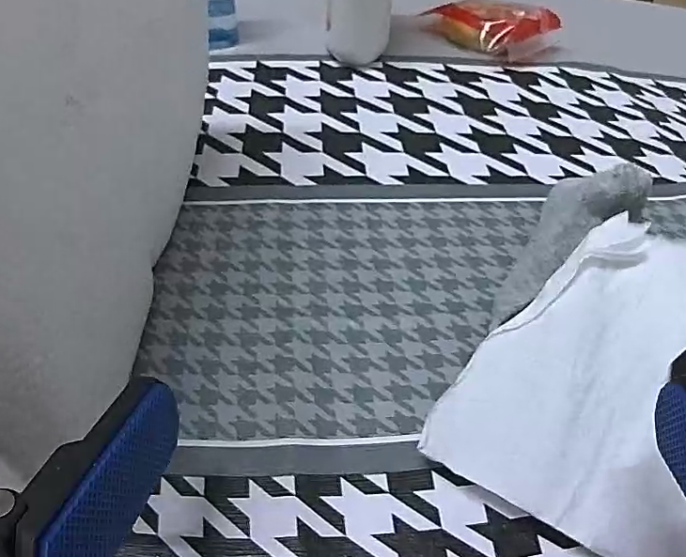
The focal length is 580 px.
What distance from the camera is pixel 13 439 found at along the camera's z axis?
103 mm

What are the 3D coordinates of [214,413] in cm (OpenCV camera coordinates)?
(-3.8, 4.0, 16.3)

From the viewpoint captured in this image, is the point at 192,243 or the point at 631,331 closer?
the point at 631,331

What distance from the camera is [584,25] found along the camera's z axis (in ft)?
1.246

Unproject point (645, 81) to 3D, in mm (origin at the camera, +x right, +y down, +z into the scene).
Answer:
(194, -125, 322)

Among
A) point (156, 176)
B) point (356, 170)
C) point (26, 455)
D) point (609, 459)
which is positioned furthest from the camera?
point (356, 170)

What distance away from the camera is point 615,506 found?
0.127 meters

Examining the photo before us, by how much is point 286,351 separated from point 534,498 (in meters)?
0.085

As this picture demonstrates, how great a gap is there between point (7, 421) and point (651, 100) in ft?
1.160

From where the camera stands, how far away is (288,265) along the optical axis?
0.204 metres

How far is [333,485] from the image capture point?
0.149 metres

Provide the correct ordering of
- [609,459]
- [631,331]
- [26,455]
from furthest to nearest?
[631,331]
[609,459]
[26,455]

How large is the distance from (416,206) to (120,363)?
12.9 centimetres

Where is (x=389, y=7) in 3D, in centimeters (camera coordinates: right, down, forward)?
(2.3, -15.0, 29.5)

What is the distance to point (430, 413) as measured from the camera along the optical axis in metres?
0.151

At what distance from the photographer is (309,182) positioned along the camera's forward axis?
237 mm

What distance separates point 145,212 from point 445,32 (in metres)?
0.246

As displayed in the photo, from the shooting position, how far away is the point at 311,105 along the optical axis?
279 millimetres

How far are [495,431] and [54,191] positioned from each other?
0.121 metres

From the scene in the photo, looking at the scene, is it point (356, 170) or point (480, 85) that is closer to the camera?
point (356, 170)

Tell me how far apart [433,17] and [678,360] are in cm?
28.5

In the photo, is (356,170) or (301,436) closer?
(301,436)

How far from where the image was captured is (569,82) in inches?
12.20
